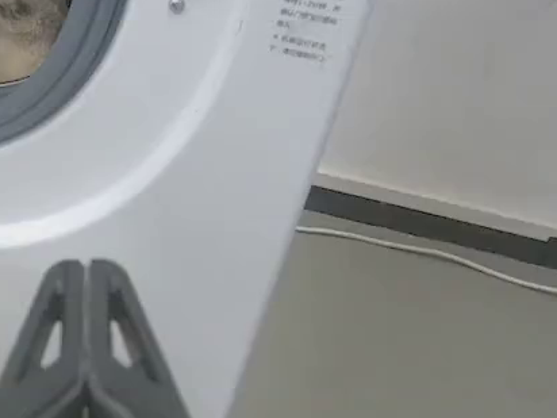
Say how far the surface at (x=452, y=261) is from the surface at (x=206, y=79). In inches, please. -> 28.6 in
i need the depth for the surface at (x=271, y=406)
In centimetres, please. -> 75.8 cm
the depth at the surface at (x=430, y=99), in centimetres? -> 97.5 cm
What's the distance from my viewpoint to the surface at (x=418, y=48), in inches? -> 37.0 in
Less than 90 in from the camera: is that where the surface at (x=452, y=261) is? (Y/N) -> Y
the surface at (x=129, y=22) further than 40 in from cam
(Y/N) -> N
